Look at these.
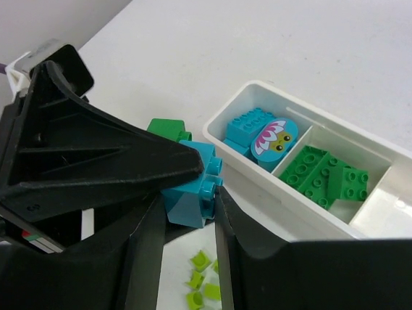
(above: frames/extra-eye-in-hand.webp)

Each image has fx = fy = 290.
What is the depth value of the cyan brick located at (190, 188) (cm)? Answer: The camera is separated from the cyan brick located at (190, 188) by 13.0 centimetres.
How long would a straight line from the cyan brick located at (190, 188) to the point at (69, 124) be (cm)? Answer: Taking depth into account, the cyan brick located at (190, 188) and the point at (69, 124) are 7.8 centimetres apart.
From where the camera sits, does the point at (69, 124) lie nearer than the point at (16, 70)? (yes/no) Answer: Yes.
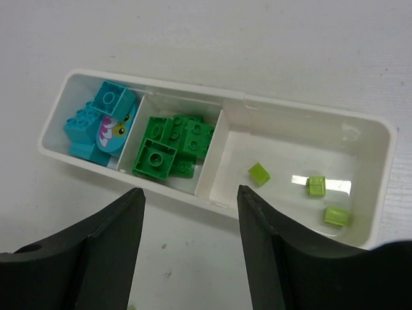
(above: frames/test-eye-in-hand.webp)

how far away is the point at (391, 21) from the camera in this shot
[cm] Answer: The range from the camera to the point at (391, 21) is 27.8 centimetres.
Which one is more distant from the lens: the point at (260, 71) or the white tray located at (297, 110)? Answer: Of the point at (260, 71) and the white tray located at (297, 110), the one with the larger depth is the point at (260, 71).
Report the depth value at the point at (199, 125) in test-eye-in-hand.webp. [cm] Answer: The camera depth at the point at (199, 125) in test-eye-in-hand.webp is 26.7 centimetres.
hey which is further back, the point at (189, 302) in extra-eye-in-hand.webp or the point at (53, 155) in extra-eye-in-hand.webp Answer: In terms of distance to the camera, between the point at (189, 302) in extra-eye-in-hand.webp and the point at (53, 155) in extra-eye-in-hand.webp the larger belongs to the point at (189, 302) in extra-eye-in-hand.webp.
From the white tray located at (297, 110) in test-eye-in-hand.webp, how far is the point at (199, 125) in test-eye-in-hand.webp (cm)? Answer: Between the white tray located at (297, 110) in test-eye-in-hand.webp and the point at (199, 125) in test-eye-in-hand.webp, the distance is 8.8 centimetres.
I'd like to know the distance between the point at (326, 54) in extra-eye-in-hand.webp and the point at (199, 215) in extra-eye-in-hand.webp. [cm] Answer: The point at (326, 54) in extra-eye-in-hand.webp and the point at (199, 215) in extra-eye-in-hand.webp sit about 37.9 centimetres from each other.
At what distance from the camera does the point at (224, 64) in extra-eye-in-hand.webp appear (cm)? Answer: From the lens, the point at (224, 64) in extra-eye-in-hand.webp is about 45.7 centimetres away.
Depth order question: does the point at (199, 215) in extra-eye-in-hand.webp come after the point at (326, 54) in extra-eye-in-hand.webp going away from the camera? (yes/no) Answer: No.
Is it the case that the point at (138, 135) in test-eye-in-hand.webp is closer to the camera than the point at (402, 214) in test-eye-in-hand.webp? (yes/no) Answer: No.
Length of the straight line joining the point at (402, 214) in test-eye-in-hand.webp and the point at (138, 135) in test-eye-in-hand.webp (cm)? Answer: The point at (138, 135) in test-eye-in-hand.webp lies at a distance from the point at (402, 214) in test-eye-in-hand.webp of about 24.6 centimetres.
